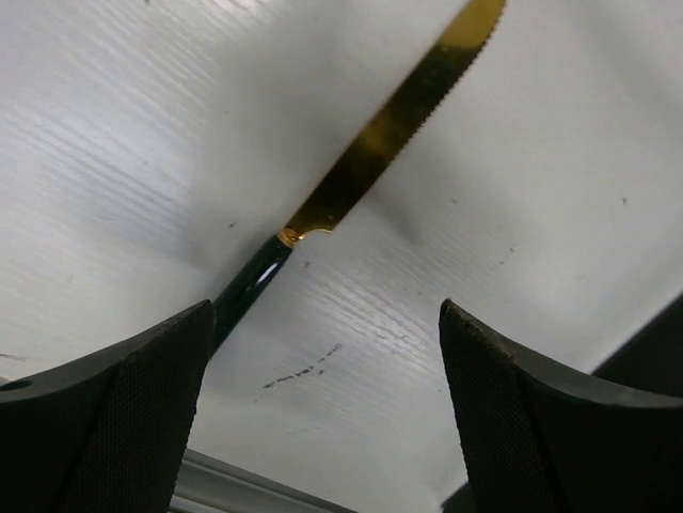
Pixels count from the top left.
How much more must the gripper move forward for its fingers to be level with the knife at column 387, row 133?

1.8 inches.

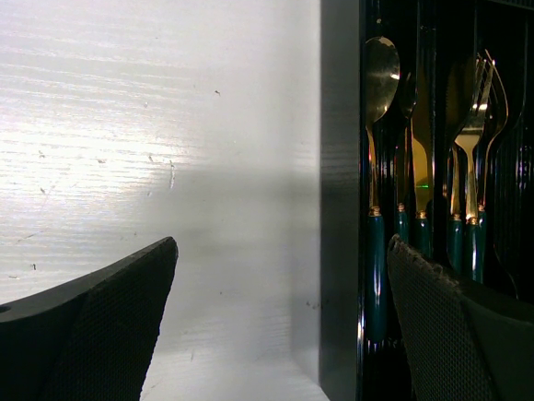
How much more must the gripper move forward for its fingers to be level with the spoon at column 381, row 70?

4.1 inches.

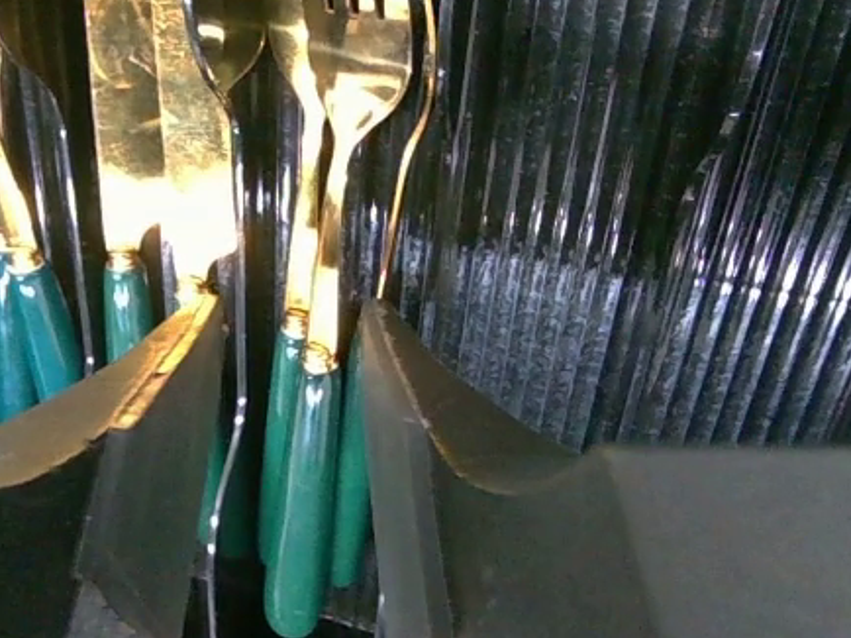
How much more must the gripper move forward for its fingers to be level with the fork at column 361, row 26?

1.5 inches.

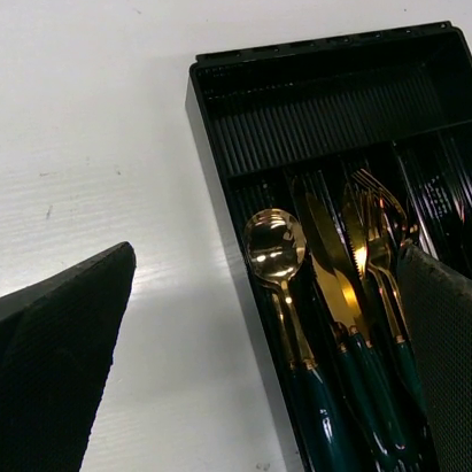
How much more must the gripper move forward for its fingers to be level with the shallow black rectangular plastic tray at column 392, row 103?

8.4 inches.

